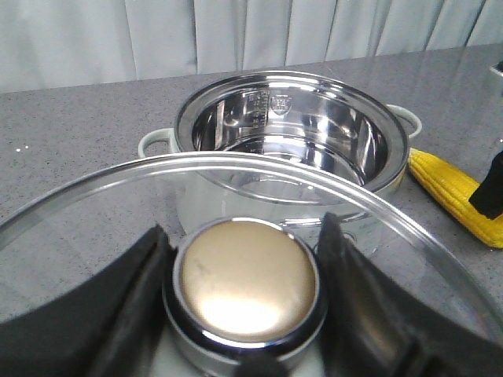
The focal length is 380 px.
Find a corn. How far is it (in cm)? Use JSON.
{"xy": [449, 184], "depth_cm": 47.9}
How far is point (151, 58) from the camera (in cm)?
71.1
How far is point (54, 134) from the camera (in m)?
0.59
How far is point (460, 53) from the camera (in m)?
0.91
